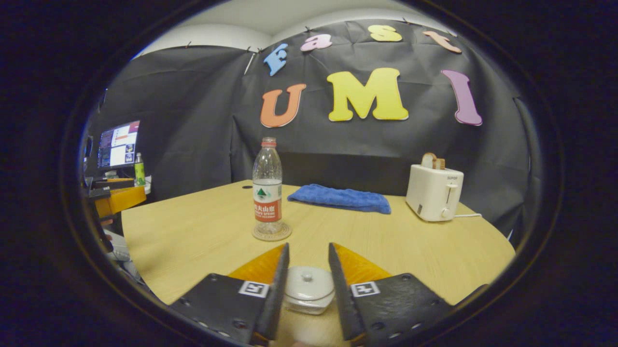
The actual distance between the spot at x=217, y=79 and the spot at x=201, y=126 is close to 469 mm.
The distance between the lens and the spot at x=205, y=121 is 813 mm.
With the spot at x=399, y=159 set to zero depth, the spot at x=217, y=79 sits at 240 mm.
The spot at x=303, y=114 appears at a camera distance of 746 mm.
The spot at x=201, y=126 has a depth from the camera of 793 mm.
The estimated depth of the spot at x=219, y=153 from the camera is 938 mm.
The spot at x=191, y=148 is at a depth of 773 mm.
